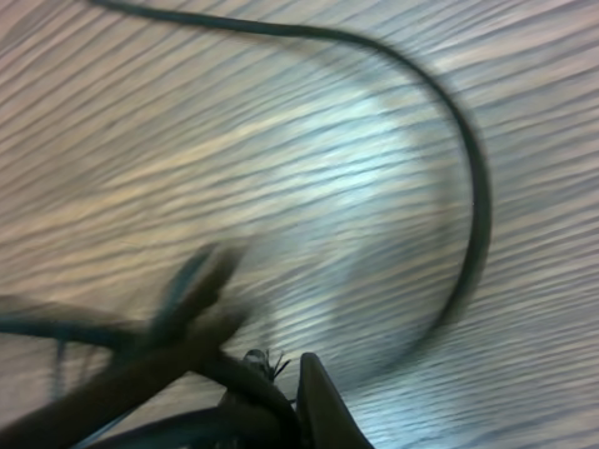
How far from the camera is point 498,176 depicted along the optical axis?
17.2 cm

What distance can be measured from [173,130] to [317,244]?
9.2 cm

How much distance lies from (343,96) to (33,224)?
185 millimetres

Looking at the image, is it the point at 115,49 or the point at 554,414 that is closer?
the point at 554,414

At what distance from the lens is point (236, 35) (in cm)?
19.2

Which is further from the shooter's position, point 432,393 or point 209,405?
point 209,405

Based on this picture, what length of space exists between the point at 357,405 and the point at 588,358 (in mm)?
101

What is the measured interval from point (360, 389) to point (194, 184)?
0.419 feet

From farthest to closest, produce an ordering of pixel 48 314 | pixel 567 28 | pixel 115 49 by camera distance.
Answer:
pixel 48 314, pixel 115 49, pixel 567 28

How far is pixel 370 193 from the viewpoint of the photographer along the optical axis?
18.4cm

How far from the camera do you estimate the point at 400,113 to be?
0.179 m

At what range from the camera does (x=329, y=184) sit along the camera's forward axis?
0.188 metres

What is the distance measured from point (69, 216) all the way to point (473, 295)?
0.209 m

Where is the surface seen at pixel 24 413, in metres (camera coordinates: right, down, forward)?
(-0.163, 0.112, 0.236)

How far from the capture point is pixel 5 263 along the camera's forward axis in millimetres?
232

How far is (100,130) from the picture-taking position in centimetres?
21.2

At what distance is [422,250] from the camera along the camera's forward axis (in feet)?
0.594

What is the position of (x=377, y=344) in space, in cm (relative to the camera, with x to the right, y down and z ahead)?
(3.6, 5.6, 18.8)

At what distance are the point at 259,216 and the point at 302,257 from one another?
28 mm

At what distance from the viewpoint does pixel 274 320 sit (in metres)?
0.198

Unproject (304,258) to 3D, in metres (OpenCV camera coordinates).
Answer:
(0.002, 0.016, 0.193)

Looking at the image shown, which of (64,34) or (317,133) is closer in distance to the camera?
(317,133)

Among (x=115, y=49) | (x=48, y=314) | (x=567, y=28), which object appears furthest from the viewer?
(x=48, y=314)
